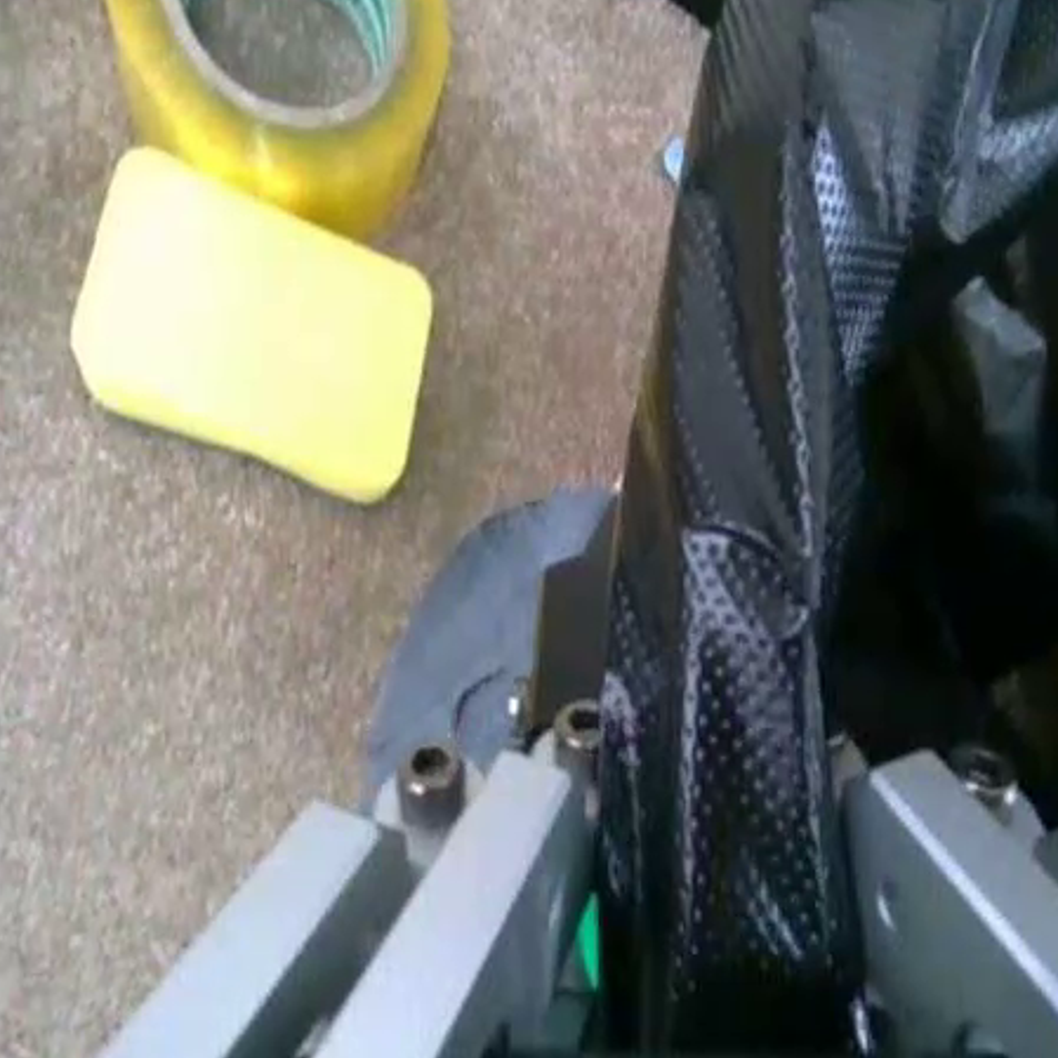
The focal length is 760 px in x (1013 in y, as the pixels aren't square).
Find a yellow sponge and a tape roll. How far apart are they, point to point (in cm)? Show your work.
Yellow sponge: pixel (236, 326), depth ≈ 27.4 cm
Tape roll: pixel (340, 163), depth ≈ 29.1 cm
Difference across the image ≈ 6.0 cm
Depth difference = 29.1 − 27.4 = 1.7 cm
Total distance = √(difference across the image² + depth difference²) = √(6.0² + 1.7²) = 6.2 cm
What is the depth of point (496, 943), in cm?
6.6
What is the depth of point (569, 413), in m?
0.36
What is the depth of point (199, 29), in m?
0.32
